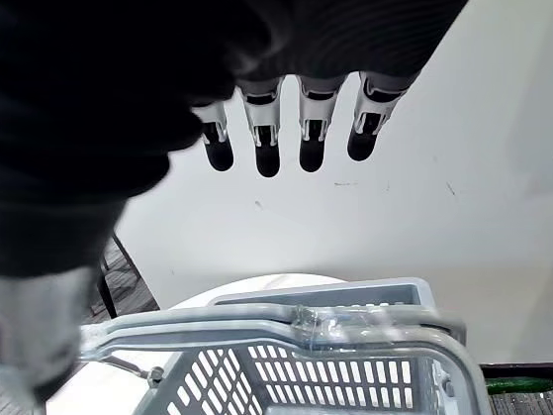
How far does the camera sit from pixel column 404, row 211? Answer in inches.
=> 23.8 in
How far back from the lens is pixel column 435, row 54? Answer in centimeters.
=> 46.2 cm
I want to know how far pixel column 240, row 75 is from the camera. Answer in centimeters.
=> 6.9 cm
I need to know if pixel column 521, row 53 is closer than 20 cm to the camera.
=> no
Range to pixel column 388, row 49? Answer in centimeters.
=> 7.6 cm
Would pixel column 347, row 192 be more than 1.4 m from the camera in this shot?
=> no
